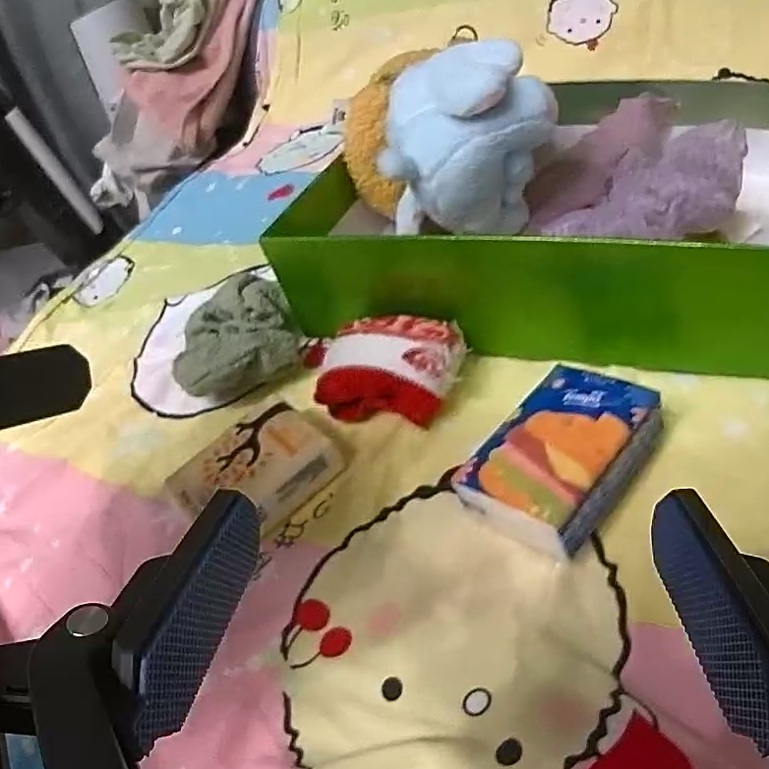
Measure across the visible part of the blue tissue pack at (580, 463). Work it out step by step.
True size ≈ 5.3 cm
Edge pixels: (516, 411), (621, 497)
Size in pixels = √((621 - 516)² + (497 - 411)²) = 136 px
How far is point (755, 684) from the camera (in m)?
0.065
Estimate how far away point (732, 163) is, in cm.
24.3
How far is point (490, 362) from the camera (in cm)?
30.3
